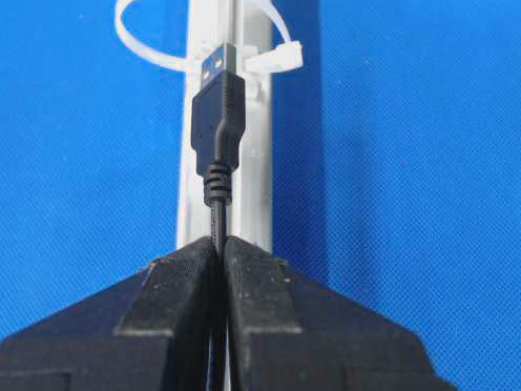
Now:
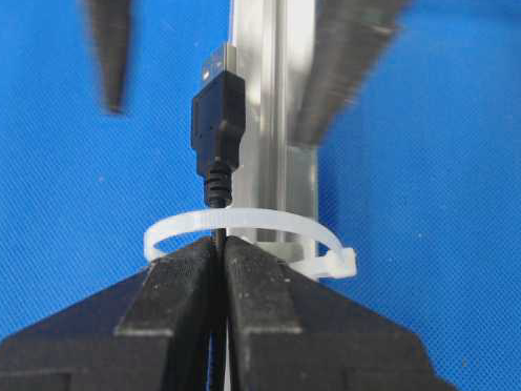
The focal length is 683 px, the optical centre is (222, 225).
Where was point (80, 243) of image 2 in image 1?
[63, 68]
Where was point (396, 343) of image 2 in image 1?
on the gripper
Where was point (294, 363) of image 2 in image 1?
on the gripper
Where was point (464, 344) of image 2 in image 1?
[404, 148]
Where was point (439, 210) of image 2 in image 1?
[384, 41]
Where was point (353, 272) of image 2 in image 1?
[300, 61]
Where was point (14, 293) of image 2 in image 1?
[6, 109]
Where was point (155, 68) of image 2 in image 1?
out of view
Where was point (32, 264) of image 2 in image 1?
[21, 85]
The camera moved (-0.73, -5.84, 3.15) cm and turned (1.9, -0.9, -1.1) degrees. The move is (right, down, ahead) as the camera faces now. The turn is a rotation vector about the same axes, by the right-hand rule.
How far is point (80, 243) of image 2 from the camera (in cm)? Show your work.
Same point in image 1: (63, 68)
Lens distortion: small
Corrected for the turn = (63, 68) rotated by (-1.9, 0.9, 1.1) degrees = (78, 89)
Shift in y = 89 - 243 = -154 px
Pixels from centre = 89 - 225 = -136 px
Depth = (focal length * move down - pixels from centre * move ahead) / shift = (683 * (-5.84) - (-136) * 3.15) / (-154) = (-3988.72 - (-428.4)) / (-154) = -3560.32 / (-154) = 23.1 cm
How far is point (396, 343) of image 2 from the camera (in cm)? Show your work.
Same point in image 1: it moves with the camera, so can't triangulate
Depth ~ 7.9 cm
